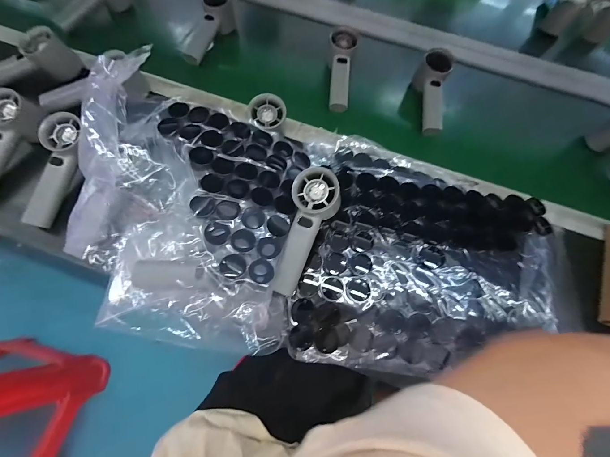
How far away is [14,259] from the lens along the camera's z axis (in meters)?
1.060

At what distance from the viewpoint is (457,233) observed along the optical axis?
35.1cm

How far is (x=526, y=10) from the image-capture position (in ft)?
2.867

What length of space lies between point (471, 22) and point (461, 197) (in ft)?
3.625

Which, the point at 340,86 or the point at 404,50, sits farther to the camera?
the point at 404,50

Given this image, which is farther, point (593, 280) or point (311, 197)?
point (593, 280)

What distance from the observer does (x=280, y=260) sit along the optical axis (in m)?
0.315

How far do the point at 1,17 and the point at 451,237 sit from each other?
1113 millimetres

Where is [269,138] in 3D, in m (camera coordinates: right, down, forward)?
(-0.052, -0.134, 0.385)

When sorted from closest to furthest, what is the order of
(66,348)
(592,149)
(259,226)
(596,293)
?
(259,226), (596,293), (592,149), (66,348)

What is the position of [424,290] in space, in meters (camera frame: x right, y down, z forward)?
(0.154, 0.080, 0.335)

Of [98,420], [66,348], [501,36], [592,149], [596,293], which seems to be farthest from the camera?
[66,348]

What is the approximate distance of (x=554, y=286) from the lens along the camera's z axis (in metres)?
0.357

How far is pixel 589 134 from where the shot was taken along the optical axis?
18.70 inches

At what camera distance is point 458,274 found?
0.335 meters

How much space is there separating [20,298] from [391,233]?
1451 mm

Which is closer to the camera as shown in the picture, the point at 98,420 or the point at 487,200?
the point at 487,200

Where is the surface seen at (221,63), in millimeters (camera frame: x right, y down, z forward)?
(-184, -363, 570)

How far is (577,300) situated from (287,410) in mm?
465

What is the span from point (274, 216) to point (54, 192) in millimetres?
315

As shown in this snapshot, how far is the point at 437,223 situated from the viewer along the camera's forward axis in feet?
1.182

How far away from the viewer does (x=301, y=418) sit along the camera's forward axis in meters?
0.430

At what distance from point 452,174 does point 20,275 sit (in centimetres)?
155.9
